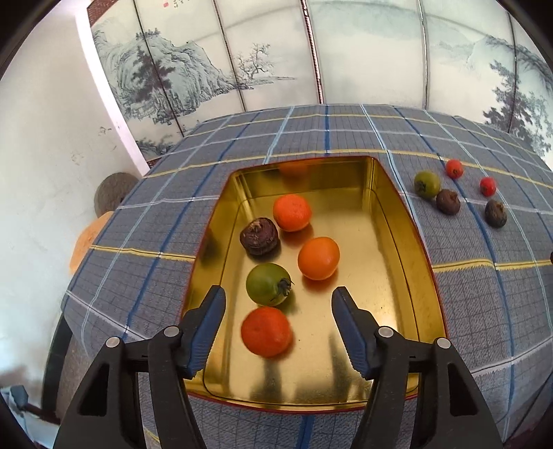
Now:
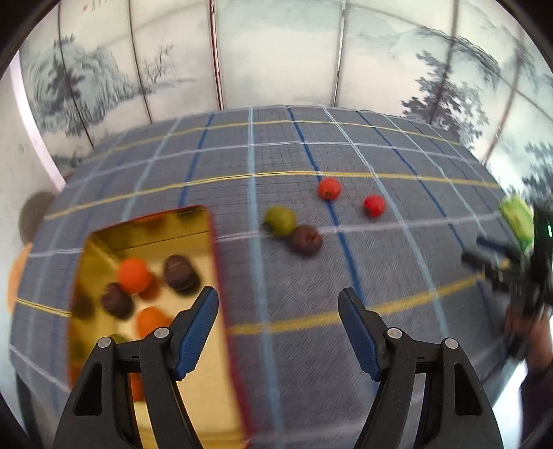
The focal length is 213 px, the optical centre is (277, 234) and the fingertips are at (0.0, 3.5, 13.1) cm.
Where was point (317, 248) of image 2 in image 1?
[457, 209]
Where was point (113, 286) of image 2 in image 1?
[264, 220]
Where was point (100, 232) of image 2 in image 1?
[248, 170]
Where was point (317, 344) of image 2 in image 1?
[471, 285]
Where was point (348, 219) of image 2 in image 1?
[470, 194]
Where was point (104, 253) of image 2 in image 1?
[244, 194]
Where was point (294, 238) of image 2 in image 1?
[440, 198]
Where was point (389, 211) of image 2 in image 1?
[496, 195]
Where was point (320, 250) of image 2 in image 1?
[458, 213]
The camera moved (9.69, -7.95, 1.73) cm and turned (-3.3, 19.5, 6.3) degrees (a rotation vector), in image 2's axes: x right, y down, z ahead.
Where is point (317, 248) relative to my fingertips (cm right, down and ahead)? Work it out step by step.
Same point in image 1: (457, 209)
Lens distortion: too large to triangulate
Depth by eye ≈ 23.0 cm
Right of the camera = (x - centre x) * depth / focal length = (317 - 277) * 23.0 / 213 = 4.3 cm
Down from the camera = (y - centre y) * depth / focal length = (248 - 234) * 23.0 / 213 = 1.5 cm
Offset = (right, down, depth) - fingertips = (4.3, 1.5, 23.0) - (0.0, 3.5, 13.1) = (4.3, -2.0, 9.9) cm
Would the fingertips close on that exact spot? no
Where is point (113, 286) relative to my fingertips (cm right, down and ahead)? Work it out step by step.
Same point in image 1: (264, 220)
Lens distortion: too large to triangulate
Depth by eye ≈ 18.0 cm
Right of the camera ≈ -18.3 cm
Down from the camera ≈ 5.8 cm
Offset = (right, down, depth) - fingertips = (-18.3, 5.8, 18.0) - (0.0, 3.5, 13.1) = (-18.3, 2.3, 4.9) cm
Would the fingertips close on that exact spot? no
